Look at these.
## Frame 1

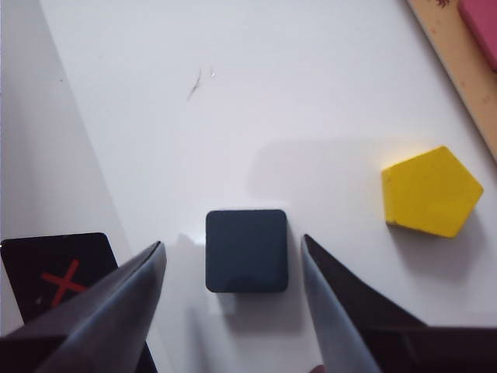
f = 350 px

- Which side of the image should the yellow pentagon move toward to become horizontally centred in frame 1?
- left
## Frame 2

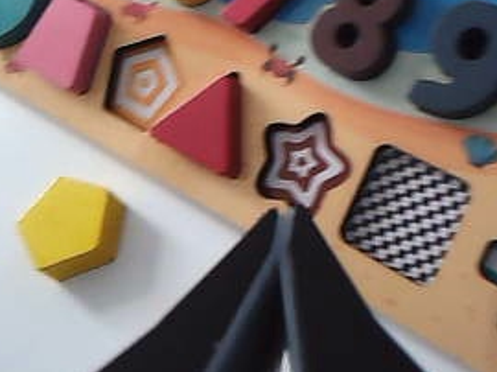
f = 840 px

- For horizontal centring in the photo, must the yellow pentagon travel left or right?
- right
